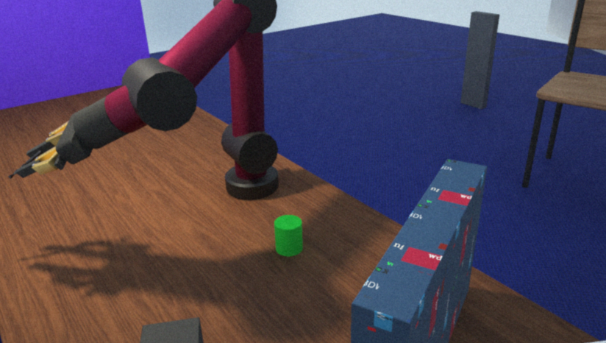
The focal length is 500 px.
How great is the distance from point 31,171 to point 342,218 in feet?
1.72

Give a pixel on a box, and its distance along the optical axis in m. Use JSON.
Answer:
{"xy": [424, 266], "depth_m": 0.466}

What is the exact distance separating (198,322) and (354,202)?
0.45 m

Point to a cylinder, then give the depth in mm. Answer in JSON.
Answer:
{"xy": [288, 235], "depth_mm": 805}

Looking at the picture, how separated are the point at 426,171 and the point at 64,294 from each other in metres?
2.03

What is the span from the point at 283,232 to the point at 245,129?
24.3 centimetres

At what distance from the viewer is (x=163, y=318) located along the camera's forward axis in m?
0.70

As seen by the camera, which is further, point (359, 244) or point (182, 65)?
point (359, 244)

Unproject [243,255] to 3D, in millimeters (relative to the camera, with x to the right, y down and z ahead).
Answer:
(-100, 139, 833)

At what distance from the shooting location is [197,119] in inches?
55.38

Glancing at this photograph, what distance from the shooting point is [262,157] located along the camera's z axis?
3.182 feet

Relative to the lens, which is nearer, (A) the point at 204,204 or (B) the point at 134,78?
(B) the point at 134,78

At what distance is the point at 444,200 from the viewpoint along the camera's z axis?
572 millimetres

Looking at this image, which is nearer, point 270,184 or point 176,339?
point 176,339

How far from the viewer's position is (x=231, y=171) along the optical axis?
1031 millimetres

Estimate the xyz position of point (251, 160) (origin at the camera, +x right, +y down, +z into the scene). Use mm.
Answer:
(-100, -20, 959)

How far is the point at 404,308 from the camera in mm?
417

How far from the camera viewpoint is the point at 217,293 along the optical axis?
29.50 inches

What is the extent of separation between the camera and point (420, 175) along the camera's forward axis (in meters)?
2.49
